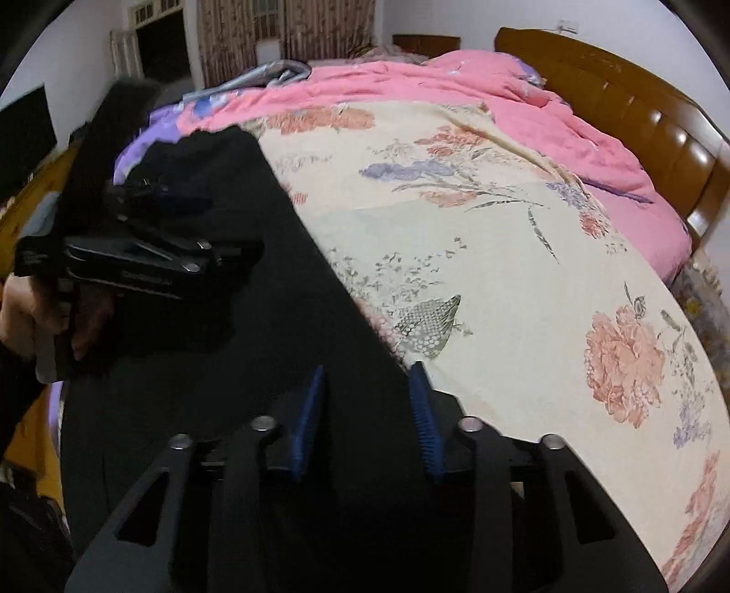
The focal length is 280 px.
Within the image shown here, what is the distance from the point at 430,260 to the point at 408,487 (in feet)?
0.457

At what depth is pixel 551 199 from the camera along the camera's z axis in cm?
24.1

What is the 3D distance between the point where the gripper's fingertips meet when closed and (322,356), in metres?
0.025

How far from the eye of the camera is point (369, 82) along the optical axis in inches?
27.75

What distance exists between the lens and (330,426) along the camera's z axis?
0.111 metres

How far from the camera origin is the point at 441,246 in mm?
194

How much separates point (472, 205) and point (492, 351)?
0.144m

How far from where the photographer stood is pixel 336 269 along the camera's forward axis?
7.11 inches

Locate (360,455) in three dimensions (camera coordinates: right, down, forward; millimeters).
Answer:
(-3, 62, 104)

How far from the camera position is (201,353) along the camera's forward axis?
132 mm

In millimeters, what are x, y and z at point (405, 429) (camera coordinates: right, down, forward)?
(16, 53, 110)

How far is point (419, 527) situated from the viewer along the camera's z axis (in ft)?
0.275

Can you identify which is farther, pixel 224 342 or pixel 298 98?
pixel 298 98

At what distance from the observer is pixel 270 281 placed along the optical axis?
15.8 centimetres

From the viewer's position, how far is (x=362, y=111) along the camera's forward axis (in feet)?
1.131

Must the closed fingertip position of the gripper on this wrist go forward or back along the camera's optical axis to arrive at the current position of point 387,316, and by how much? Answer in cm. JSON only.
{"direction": "forward", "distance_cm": 2.9}

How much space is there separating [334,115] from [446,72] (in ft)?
2.882

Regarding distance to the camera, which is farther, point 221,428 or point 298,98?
point 298,98

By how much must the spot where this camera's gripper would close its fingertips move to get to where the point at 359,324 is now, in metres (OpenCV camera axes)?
(-0.005, -0.026, 0.013)

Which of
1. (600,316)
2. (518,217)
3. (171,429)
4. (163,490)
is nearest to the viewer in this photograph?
(163,490)

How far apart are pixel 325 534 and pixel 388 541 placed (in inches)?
0.99

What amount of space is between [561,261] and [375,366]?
0.174 m

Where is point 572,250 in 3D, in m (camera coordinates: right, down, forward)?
(0.179, -0.046, 0.193)

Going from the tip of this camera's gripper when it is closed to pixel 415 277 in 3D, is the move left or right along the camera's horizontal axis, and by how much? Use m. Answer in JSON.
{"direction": "right", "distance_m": 0.029}

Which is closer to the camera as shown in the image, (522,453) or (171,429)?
(522,453)

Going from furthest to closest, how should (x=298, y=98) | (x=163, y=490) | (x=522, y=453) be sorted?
(x=298, y=98) → (x=522, y=453) → (x=163, y=490)

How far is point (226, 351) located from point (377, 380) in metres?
0.079
